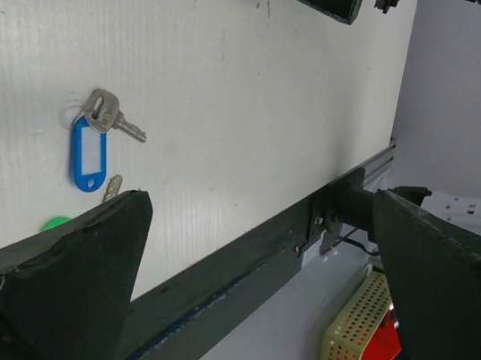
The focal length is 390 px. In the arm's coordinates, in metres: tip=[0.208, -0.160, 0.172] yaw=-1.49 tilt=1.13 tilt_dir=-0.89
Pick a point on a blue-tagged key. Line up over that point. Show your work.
Blue-tagged key: pixel (90, 141)
Going straight down, the gripper lands at: (33, 137)
Gap right in the picture ≈ 0.033 m
Gap up in the picture ≈ -0.011 m
Picture right, in the arm's axes = (cos(yaw), sin(yaw)) = (cos(-1.49), sin(-1.49)) = (0.081, -0.997)
Picture up, in the arm's axes = (-sin(yaw), cos(yaw)) = (0.997, 0.081)
Move = gap right × picture right + gap up × picture up = 0.033 × (0.081, -0.997) + (-0.011) × (0.997, 0.081) = (-0.008, -0.034) m
New position = tip + move = (0.208, -0.160) + (-0.008, -0.034) = (0.200, -0.194) m
Distance to move = √((-0.008)² + (-0.034)²) = 0.035 m
Lined up to begin with (within 0.02 m)? 0.035 ≥ 0.02, so no
